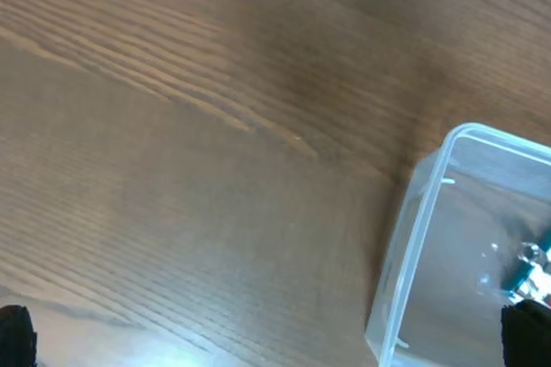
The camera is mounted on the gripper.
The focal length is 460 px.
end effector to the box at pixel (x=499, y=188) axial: 27.8 cm.
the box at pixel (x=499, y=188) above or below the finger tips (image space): Above.
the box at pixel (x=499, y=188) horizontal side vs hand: Right.
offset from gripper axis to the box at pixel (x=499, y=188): 18.7 cm right, 12.4 cm down.
